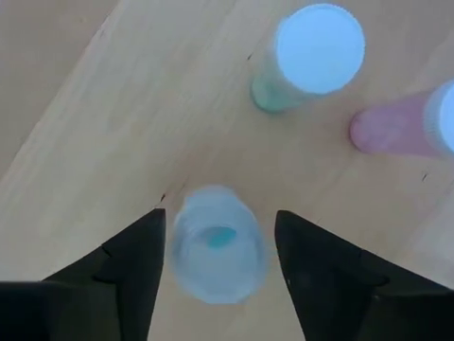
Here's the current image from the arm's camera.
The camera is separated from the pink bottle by 3.7 inches.
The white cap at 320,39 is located 2.6 inches from the end effector's fingertips.
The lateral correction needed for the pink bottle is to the right.
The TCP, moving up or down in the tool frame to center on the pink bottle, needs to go 1.5 inches up.
